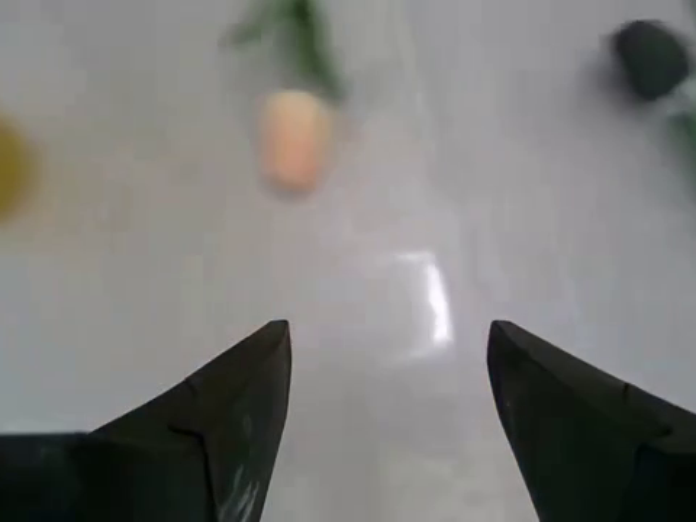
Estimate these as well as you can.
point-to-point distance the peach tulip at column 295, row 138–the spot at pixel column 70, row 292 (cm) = 13.4
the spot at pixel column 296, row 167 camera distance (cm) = 23.1
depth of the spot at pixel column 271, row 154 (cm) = 22.5
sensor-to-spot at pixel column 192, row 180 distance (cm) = 24.5
